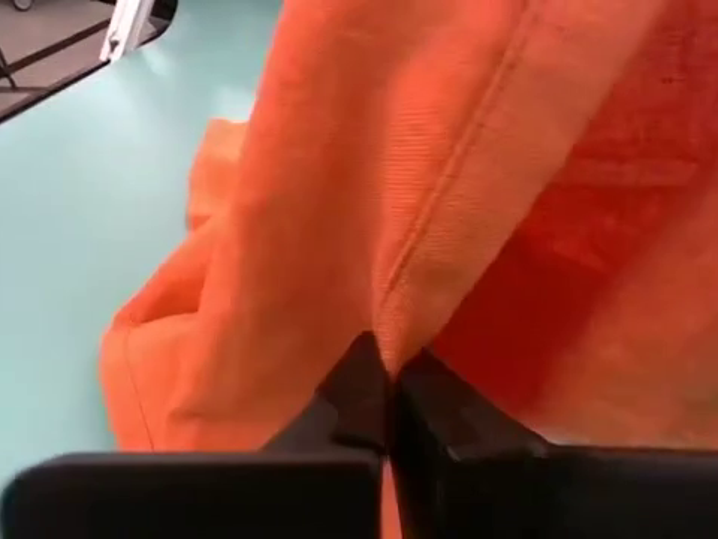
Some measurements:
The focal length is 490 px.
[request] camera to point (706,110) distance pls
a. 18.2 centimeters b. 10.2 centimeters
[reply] b
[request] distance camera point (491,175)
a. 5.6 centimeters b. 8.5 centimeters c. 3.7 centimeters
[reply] b
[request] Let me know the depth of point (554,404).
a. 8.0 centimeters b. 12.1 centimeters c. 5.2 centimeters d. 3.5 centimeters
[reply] b
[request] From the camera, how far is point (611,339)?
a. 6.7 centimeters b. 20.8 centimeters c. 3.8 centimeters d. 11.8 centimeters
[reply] d
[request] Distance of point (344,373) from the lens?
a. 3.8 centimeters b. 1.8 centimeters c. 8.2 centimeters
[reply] c
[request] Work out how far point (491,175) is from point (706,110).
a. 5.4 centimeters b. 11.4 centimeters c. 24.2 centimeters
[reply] a
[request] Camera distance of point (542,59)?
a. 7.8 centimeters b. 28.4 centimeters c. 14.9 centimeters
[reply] a
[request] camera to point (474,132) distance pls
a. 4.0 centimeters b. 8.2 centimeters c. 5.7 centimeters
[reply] b
